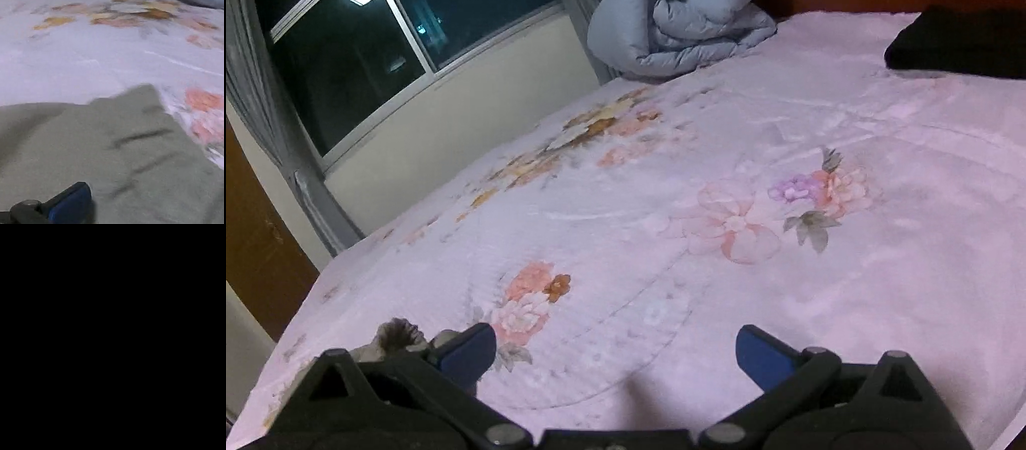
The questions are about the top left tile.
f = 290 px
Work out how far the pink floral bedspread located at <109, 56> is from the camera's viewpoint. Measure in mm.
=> 514 millimeters, roughly.
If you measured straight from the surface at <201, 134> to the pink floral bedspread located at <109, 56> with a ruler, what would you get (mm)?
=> I get 252 millimeters.
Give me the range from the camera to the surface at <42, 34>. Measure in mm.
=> The surface at <42, 34> sits about 622 millimeters away.
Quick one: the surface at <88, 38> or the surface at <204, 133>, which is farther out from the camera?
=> the surface at <88, 38>
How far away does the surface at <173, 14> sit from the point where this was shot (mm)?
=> It's about 852 millimeters away.
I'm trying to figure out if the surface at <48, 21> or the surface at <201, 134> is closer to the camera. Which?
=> Going with the surface at <201, 134>.
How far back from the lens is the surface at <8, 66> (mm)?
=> Depth: 466 millimeters.
